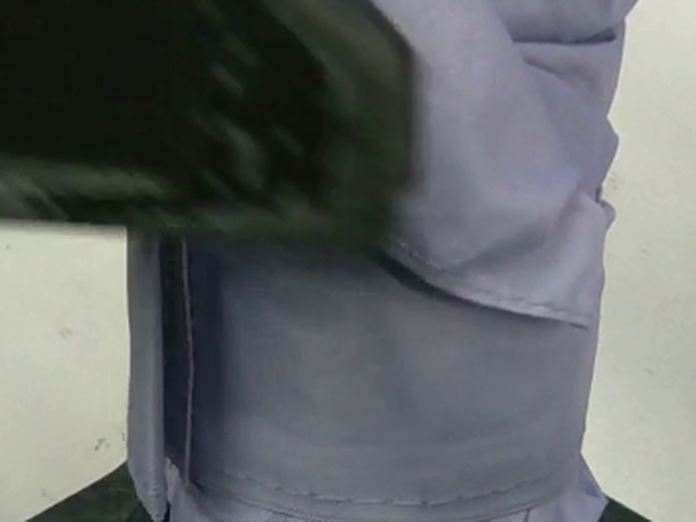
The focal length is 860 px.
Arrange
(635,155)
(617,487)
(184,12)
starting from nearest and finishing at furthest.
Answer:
(184,12) → (617,487) → (635,155)

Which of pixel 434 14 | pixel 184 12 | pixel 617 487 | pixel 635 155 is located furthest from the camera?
pixel 635 155

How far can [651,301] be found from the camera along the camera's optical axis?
48.6 cm

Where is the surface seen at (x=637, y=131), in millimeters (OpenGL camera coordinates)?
(179, 80, -534)

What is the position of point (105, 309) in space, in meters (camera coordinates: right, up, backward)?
(-0.158, -0.032, -0.564)

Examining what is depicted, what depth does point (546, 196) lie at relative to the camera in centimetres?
8.5

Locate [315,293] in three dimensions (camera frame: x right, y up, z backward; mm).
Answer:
(-3, -3, -84)

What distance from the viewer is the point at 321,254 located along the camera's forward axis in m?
0.082

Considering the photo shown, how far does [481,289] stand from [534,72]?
0.071 ft

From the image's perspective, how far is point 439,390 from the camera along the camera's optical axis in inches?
3.42

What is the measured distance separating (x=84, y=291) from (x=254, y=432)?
511mm

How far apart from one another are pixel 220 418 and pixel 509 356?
31mm

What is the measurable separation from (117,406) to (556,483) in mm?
470

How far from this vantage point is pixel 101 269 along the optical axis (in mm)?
578

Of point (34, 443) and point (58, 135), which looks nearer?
point (58, 135)

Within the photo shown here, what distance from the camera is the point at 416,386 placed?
0.086m

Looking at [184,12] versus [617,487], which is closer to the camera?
[184,12]

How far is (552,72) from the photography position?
0.282ft

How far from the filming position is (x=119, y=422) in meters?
0.526

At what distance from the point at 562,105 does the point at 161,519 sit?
6.2cm

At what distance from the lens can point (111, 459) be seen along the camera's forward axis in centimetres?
51.8

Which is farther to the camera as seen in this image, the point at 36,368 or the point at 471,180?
the point at 36,368

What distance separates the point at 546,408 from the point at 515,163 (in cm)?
2.8
